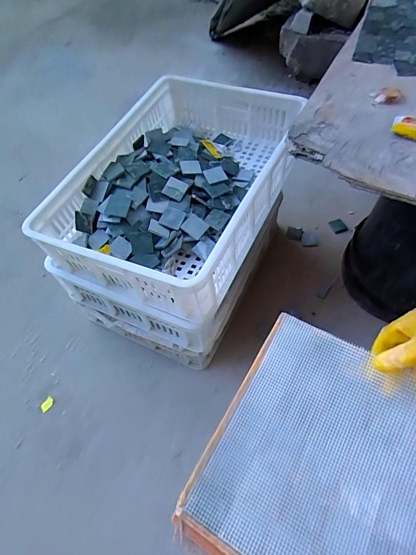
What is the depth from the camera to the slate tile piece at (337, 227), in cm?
120.2
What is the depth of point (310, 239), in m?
1.134
